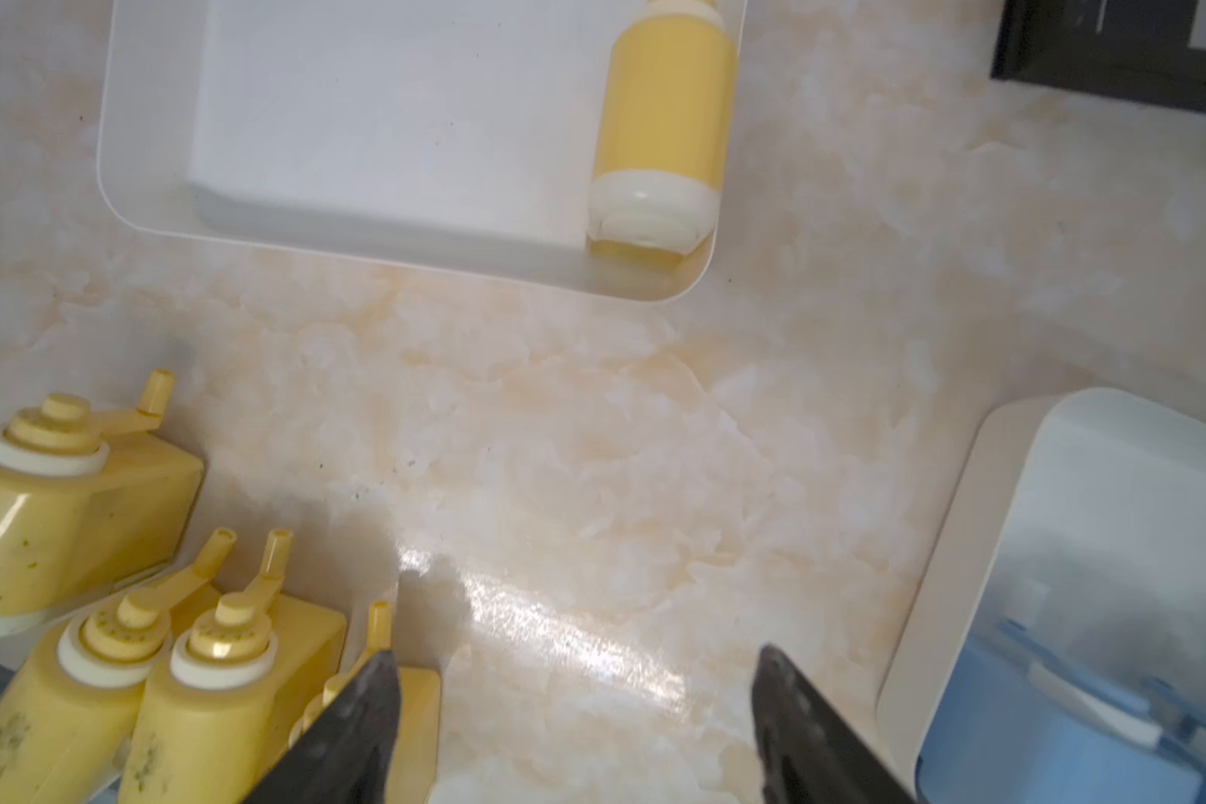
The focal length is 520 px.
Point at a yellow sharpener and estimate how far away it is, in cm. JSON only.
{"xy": [48, 749], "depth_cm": 18.2}
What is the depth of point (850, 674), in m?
0.256
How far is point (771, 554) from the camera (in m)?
0.257
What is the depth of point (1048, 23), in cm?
22.1
